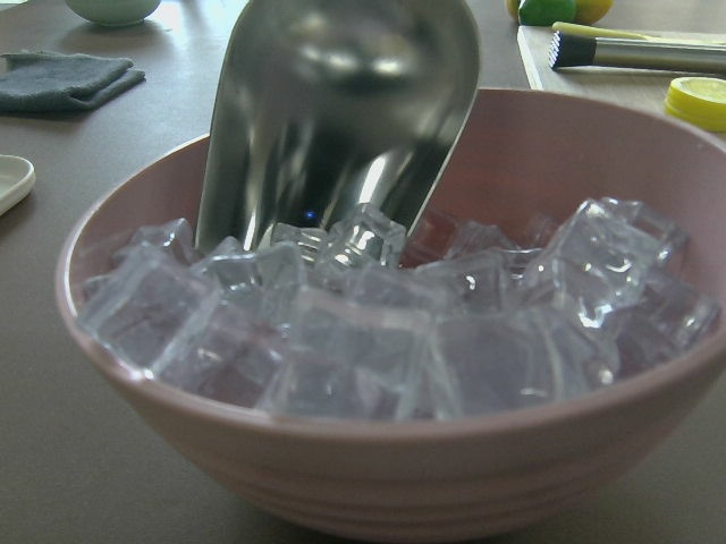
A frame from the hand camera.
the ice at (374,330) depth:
0.135m.
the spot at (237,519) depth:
0.182m.
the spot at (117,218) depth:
0.175m.
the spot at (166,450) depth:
0.204m.
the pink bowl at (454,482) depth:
0.106m.
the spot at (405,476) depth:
0.103m.
